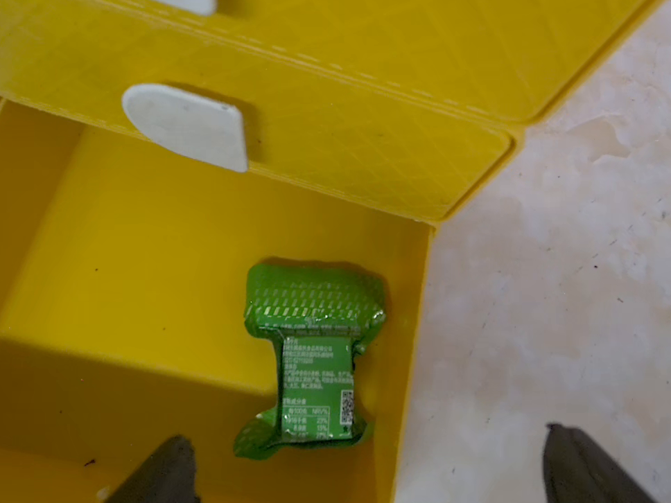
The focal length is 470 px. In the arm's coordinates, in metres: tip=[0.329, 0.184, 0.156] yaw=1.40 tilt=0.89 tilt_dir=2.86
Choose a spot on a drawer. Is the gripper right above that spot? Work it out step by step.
Drawer: at (62, 344)
Spot straight below the gripper: (339, 435)
Error right in the picture ~ -0.132 m
Error up in the picture ~ 0.035 m
Picture right, in the arm's axes = (cos(yaw), sin(yaw)) = (cos(1.40), sin(1.40)) = (0.170, 0.985)
Picture up, in the arm's axes = (-sin(yaw), cos(yaw)) = (-0.985, 0.170)
Move = error right * picture right + error up * picture up = -0.132 * (0.170, 0.985) + 0.035 * (-0.985, 0.170) = (-0.057, -0.124) m
Target = tip + move = (0.329, 0.184) + (-0.057, -0.124) = (0.272, 0.060) m
Distance to move = sqrt((-0.057)**2 + (-0.124)**2) = 0.136 m
Lined up (within 0.02 m)? 0.136 >= 0.02, so no
